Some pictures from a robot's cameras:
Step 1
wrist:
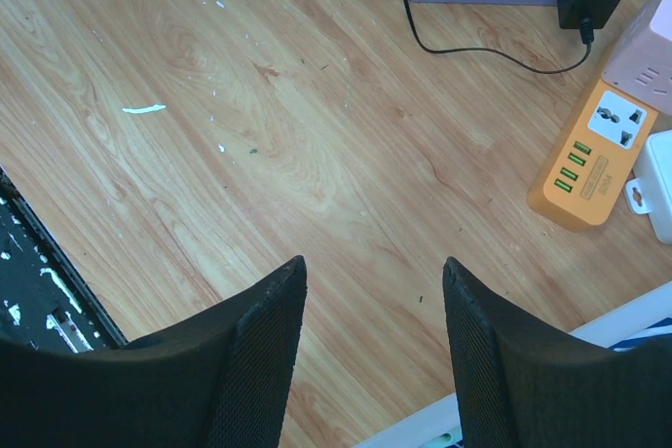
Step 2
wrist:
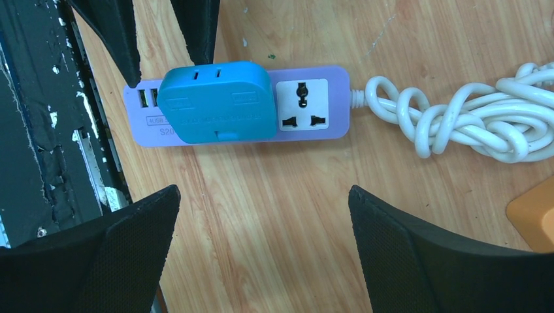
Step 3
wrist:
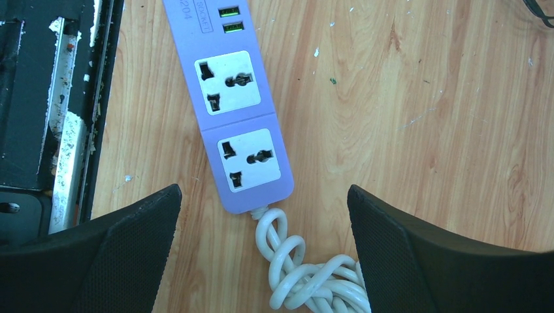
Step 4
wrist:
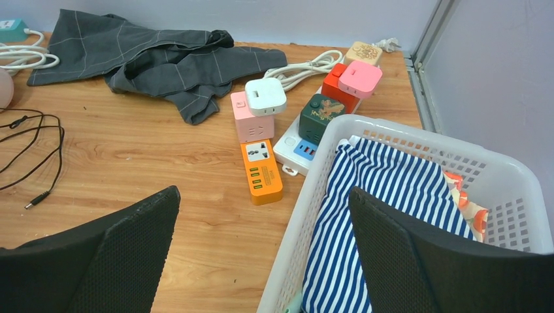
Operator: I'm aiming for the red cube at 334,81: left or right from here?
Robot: Right
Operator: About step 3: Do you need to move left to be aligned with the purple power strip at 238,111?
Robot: Yes
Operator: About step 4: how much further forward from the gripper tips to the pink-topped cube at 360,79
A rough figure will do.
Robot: 12 inches
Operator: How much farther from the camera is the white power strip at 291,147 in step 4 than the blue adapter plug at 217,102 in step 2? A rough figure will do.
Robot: 12 inches
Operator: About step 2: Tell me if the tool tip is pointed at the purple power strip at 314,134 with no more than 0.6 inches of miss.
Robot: No
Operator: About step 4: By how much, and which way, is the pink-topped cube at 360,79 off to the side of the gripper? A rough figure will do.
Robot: 6 inches to the right
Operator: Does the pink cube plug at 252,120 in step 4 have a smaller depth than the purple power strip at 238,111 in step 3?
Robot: No
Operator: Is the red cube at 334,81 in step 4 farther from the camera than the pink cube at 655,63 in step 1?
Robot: Yes
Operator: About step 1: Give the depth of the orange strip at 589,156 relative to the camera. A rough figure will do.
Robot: 11 inches
